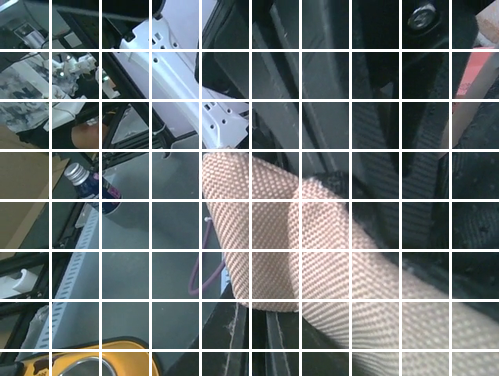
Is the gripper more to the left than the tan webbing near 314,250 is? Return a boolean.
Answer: True
